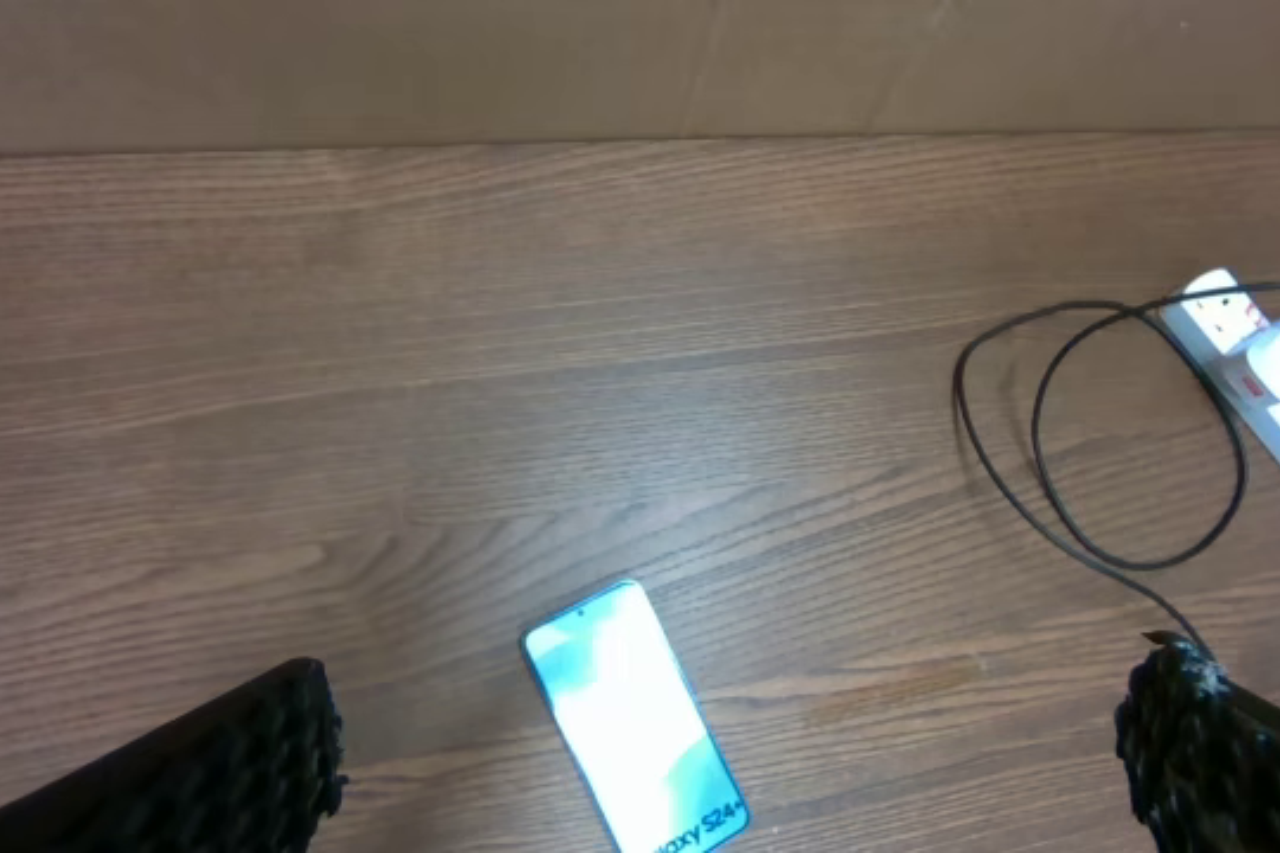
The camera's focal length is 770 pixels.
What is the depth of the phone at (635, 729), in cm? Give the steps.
Physical span: about 7.4 cm
Opposite edges: (574, 759), (693, 702)
Span in the image = sqrt((693 - 574)^2 + (759 - 702)^2) = 132 px
Depth = focal length * physical span / span in the image = 770 * 7.4 / 132 = 43.2 cm
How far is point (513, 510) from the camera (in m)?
0.465
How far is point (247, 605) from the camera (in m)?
0.421
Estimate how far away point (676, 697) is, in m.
0.451
